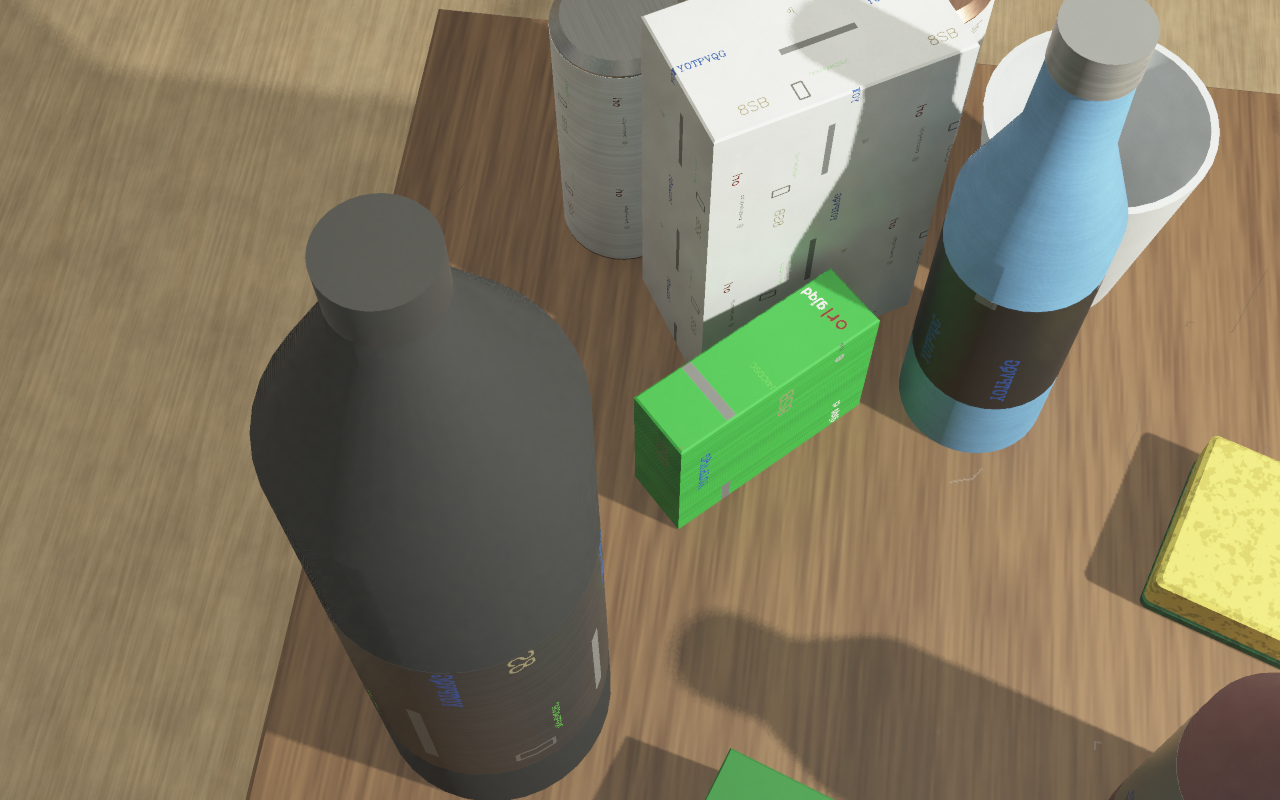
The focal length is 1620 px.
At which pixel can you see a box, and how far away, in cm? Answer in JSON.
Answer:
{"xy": [792, 151], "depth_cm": 55.4}

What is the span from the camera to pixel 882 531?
25.69 inches

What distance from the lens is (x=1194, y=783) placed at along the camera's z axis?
49.3cm

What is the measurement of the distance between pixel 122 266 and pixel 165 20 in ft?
1.035

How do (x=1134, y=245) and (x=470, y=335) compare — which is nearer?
(x=470, y=335)

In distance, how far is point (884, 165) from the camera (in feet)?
1.933

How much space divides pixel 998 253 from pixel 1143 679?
0.623ft

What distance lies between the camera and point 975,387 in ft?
2.035

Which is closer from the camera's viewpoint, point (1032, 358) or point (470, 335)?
point (470, 335)

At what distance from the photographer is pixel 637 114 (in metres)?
0.617

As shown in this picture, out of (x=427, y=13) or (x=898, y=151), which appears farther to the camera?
(x=427, y=13)

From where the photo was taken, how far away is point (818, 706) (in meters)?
0.620

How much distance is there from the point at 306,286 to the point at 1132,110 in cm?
108.7

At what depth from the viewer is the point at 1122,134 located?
678 mm

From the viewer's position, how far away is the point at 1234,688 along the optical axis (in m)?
0.499

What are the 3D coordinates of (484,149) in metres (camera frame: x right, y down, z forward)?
(-0.071, -0.114, 0.740)

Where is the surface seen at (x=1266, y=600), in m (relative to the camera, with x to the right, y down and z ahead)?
(0.236, 0.076, 0.611)

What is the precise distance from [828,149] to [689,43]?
0.200 feet
